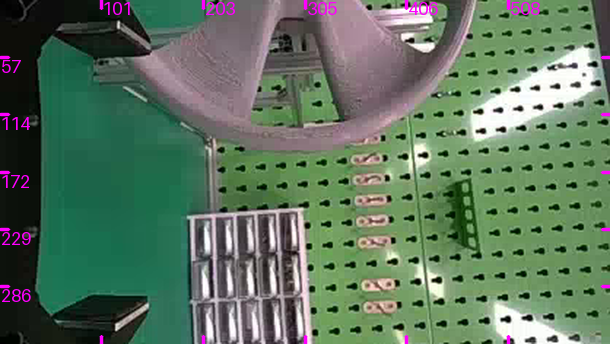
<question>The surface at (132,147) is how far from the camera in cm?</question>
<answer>44.8</answer>
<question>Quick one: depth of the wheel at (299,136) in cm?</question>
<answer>22.1</answer>
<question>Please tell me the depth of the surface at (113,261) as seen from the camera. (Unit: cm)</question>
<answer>38.6</answer>
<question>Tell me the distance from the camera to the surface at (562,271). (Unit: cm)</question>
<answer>73.4</answer>
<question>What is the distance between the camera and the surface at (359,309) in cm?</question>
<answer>72.9</answer>
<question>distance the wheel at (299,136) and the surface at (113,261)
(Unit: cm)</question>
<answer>31.8</answer>
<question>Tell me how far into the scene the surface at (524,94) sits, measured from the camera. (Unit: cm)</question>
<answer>78.2</answer>
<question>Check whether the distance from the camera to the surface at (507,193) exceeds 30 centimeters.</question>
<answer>Yep</answer>
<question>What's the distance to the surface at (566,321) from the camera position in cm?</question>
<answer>71.4</answer>
